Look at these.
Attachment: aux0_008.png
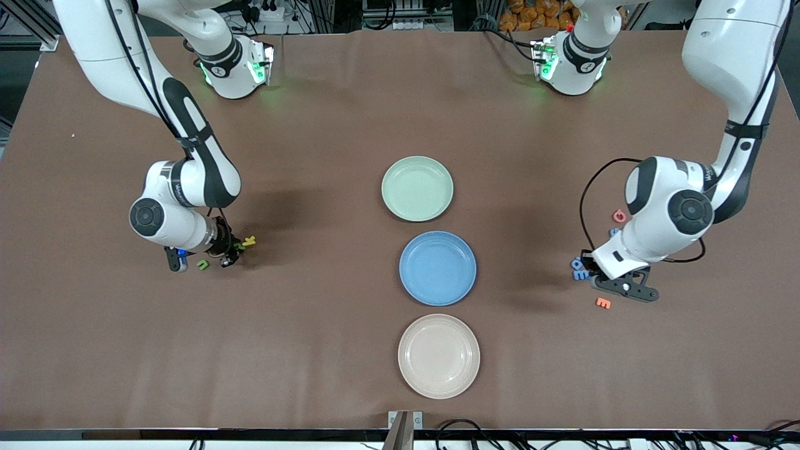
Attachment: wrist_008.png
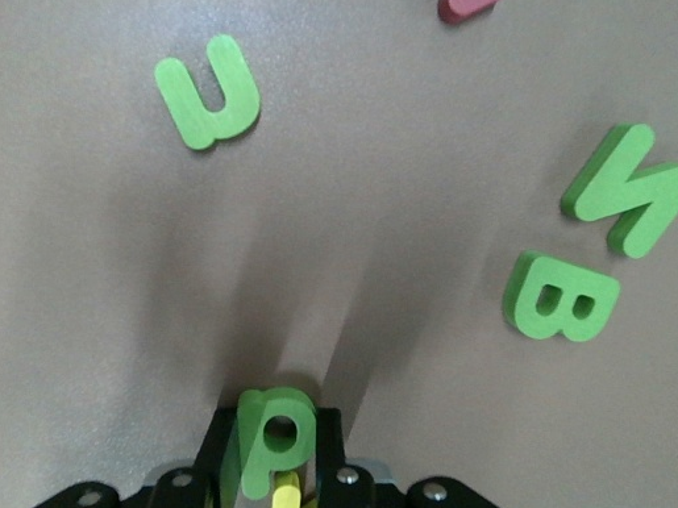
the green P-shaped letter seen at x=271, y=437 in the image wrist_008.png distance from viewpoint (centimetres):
15.7
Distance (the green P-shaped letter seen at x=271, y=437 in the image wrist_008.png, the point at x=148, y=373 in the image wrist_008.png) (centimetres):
4.3
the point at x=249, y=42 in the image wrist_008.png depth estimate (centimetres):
13.4
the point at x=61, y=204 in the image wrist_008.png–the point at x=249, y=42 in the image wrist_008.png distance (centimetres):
6.7
